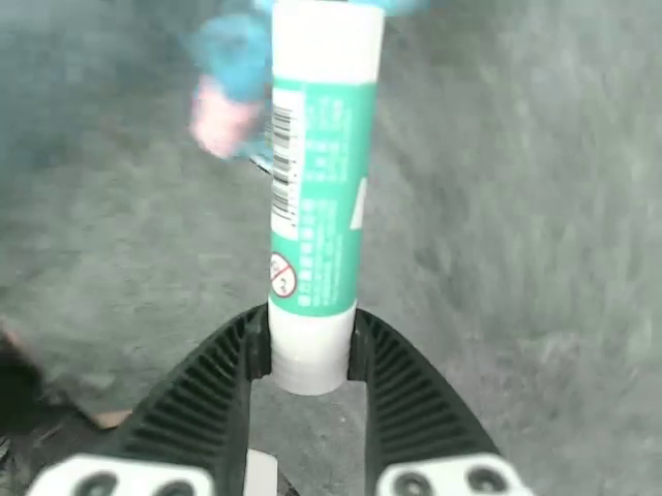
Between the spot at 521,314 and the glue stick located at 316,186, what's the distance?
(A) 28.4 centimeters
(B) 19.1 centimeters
B

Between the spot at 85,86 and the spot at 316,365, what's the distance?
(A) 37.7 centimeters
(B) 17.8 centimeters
B

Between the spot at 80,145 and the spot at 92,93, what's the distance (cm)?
2.4 centimeters.

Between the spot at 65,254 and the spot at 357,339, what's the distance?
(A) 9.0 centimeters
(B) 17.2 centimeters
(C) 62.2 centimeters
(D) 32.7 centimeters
B

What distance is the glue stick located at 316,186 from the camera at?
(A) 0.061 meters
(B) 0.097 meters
B

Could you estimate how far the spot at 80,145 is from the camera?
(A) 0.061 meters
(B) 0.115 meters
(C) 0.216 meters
C

